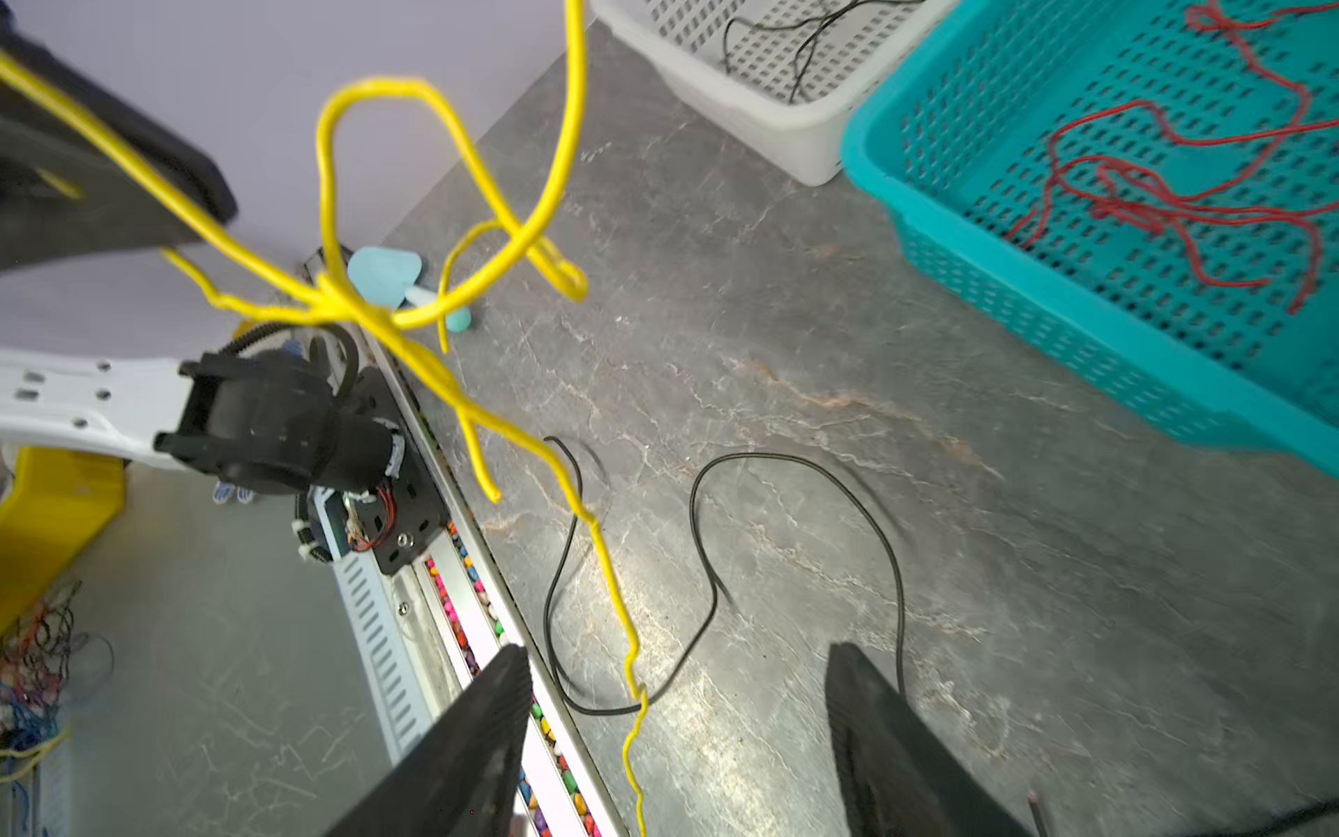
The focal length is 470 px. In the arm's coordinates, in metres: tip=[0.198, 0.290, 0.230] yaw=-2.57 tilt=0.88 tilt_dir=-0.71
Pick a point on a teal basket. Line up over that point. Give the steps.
Teal basket: at (1146, 356)
Where the gripper would land: (789, 619)
Error right in the picture ≈ 0.156 m
Error up in the picture ≈ 0.092 m
Picture right, in the arm's axes = (cos(yaw), sin(yaw)) = (cos(-2.57), sin(-2.57)) = (-0.841, -0.541)
Picture up, in the arm's axes = (-sin(yaw), cos(yaw)) = (0.541, -0.841)
Move = error right × picture right + error up × picture up = 0.156 × (-0.841, -0.541) + 0.092 × (0.541, -0.841) = (-0.081, -0.162) m
Target = tip + move = (0.198, 0.290) + (-0.081, -0.162) = (0.117, 0.128) m
Length of the move = √((-0.081)² + (-0.162)²) = 0.181 m
Lined up to begin with (within 0.02 m)? 0.181 ≥ 0.02, so no
